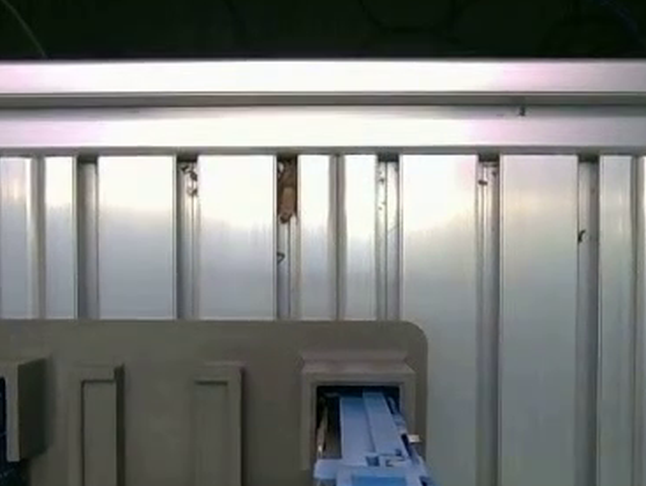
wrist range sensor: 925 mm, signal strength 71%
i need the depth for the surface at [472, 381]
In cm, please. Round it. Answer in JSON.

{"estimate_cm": 28}

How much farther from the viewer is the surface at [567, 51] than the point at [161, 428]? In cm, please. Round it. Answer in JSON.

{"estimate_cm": 85}

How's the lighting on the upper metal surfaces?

Bright, with shiny glare.

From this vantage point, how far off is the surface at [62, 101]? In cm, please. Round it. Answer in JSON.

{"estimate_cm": 29}

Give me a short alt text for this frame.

A ribbed silvery metal surface with a grey-brown plate and a light blue part in the foreground.

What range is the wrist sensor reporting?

The wrist range sensor reports 925 mm.

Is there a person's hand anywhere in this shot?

No, there's no hand in view.

